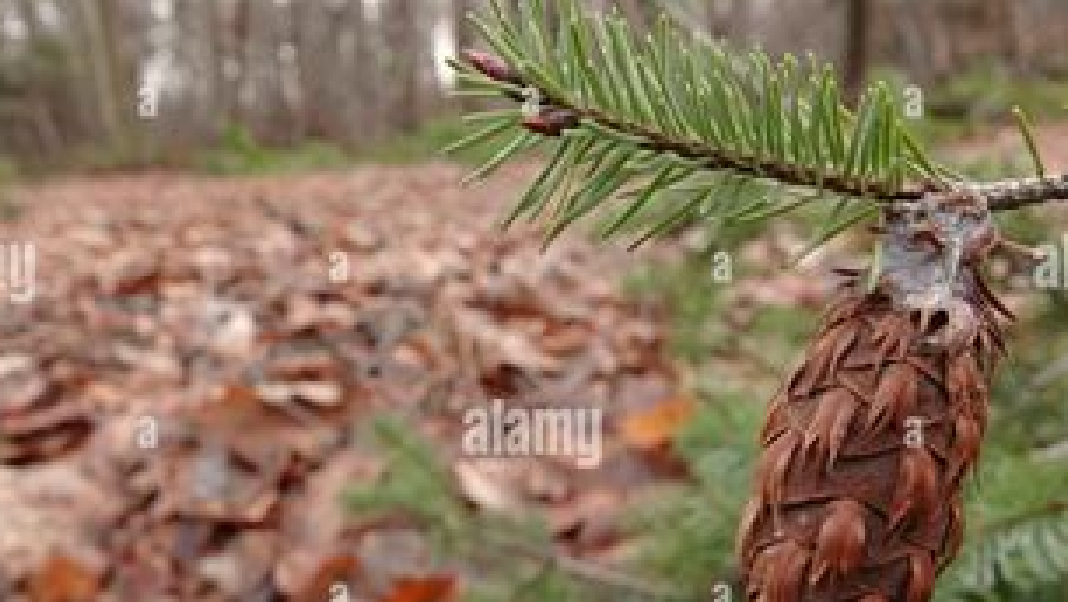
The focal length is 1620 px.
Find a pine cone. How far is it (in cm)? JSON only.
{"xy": [866, 474], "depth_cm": 22.2}
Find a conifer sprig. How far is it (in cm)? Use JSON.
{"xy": [674, 124], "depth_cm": 22.2}
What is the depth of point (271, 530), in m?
0.805
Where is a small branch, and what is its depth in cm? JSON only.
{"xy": [670, 145], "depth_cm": 22.3}
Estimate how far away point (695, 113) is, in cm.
22.0
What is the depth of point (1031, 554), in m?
0.408
